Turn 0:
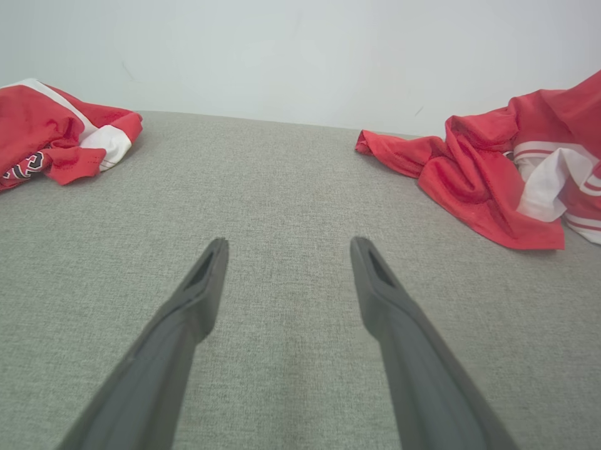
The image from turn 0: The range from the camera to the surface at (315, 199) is 28 cm.
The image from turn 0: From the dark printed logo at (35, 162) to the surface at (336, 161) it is 30 cm.
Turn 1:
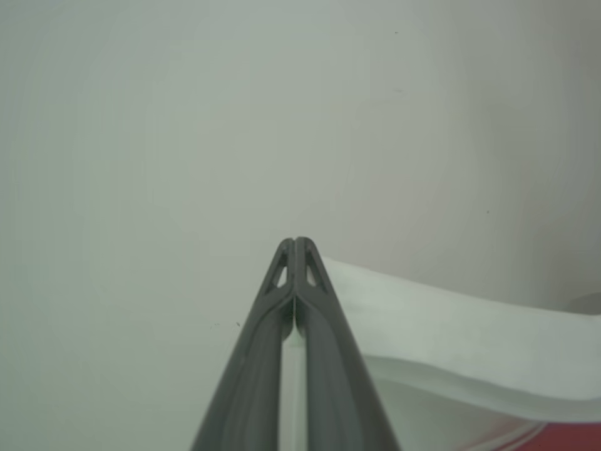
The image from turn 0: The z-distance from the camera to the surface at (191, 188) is 28 cm.
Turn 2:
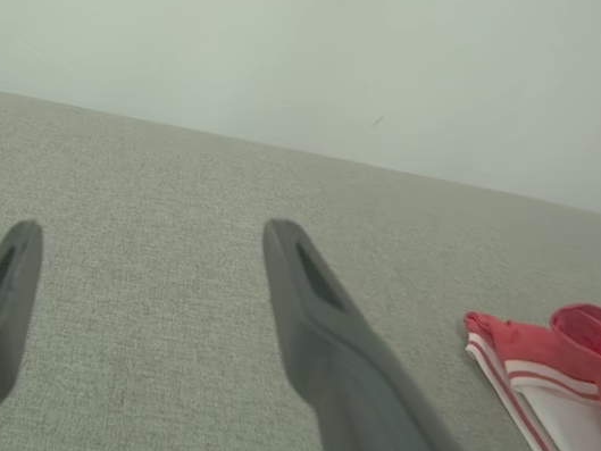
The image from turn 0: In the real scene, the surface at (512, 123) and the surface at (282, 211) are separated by 27 cm, point to point.
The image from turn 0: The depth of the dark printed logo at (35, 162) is 26 cm.
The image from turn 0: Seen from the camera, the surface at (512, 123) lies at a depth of 33 cm.
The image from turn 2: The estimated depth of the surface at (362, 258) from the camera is 39 cm.
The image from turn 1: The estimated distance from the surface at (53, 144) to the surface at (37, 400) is 37 cm.
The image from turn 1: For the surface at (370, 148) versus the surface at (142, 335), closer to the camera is the surface at (142, 335).
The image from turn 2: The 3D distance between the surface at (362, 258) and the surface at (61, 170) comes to 22 cm.
